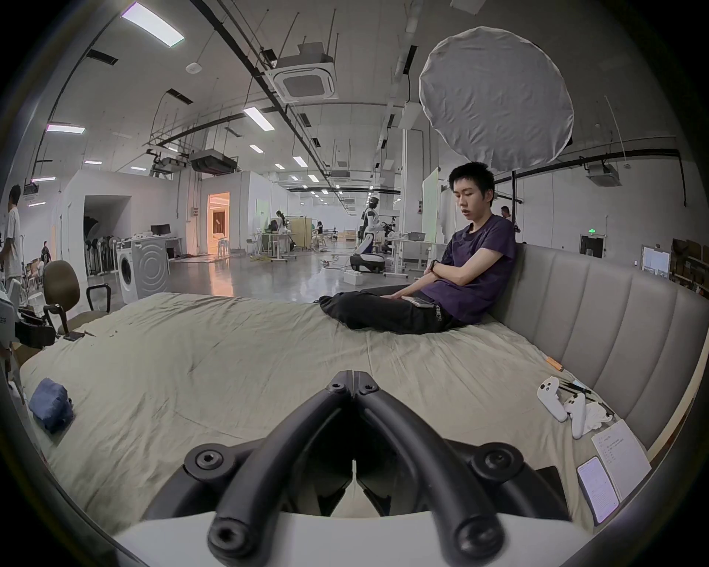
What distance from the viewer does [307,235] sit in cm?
621.2

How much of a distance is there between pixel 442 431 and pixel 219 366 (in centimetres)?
55.6

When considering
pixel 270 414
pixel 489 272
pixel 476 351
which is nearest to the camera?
pixel 270 414

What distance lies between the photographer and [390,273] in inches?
160.79

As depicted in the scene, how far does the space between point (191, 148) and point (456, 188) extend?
25.332 feet

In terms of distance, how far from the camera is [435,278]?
0.953m

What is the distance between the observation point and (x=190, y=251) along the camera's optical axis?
5.642 meters

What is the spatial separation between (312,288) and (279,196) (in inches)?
179.84

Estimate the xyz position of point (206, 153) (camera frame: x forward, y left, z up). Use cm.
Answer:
(438.4, 437.0, 387.4)

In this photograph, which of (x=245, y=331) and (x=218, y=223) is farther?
(x=218, y=223)

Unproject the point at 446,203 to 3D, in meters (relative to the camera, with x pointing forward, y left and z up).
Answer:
(3.550, -1.736, 1.530)

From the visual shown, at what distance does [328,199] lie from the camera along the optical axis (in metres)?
6.307

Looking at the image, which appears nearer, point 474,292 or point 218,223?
point 474,292

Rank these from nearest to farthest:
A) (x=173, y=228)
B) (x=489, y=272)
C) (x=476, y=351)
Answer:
(x=476, y=351) → (x=489, y=272) → (x=173, y=228)

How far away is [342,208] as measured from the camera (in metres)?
6.335

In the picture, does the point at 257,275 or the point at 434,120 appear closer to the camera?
the point at 434,120

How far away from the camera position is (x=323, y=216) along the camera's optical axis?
6272mm

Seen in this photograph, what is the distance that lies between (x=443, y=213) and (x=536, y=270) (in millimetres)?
3485

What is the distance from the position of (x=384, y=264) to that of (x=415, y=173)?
9.276 feet

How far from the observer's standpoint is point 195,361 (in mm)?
460

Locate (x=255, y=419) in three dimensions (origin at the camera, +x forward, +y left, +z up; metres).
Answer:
(0.326, 0.195, -0.266)

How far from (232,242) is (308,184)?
3.116 meters

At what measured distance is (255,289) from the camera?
9.923ft
